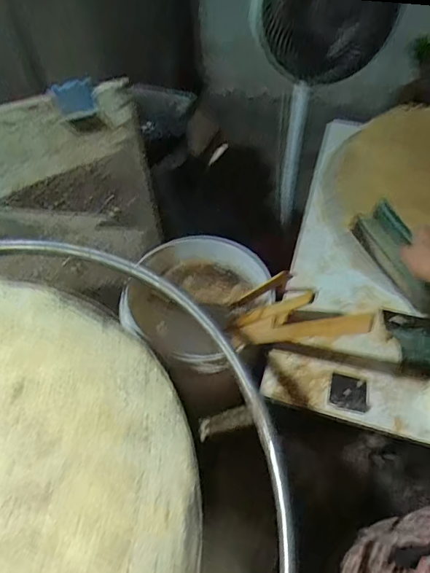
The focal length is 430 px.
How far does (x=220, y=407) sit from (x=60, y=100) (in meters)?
0.62

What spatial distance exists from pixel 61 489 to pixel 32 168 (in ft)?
1.97

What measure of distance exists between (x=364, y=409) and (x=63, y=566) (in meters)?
0.47

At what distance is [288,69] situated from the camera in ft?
3.28

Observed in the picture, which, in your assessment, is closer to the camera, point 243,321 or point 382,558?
point 382,558

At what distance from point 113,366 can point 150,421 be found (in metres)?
0.09

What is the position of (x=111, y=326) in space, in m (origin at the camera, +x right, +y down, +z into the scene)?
(-0.136, 0.053, 0.570)

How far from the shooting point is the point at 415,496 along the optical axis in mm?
1216

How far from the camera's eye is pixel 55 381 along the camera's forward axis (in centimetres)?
52.8

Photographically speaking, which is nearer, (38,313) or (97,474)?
(97,474)

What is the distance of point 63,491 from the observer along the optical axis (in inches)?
17.85

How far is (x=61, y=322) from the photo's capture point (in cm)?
57.4

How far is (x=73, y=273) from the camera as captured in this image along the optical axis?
1.00 metres

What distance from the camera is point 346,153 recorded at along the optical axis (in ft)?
3.16

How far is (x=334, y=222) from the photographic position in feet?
3.11

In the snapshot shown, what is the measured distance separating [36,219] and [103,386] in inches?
19.48

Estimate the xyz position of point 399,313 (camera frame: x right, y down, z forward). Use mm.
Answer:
(339, 49, 794)

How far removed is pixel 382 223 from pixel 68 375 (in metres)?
0.53

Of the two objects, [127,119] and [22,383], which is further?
[127,119]

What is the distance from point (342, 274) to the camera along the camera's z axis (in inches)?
32.56

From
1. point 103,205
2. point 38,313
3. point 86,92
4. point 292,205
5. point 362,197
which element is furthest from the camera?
point 292,205

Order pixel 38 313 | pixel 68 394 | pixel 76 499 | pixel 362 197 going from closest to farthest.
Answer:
pixel 76 499
pixel 68 394
pixel 38 313
pixel 362 197

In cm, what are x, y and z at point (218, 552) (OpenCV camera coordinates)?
(0.9, 71.0, 115.0)
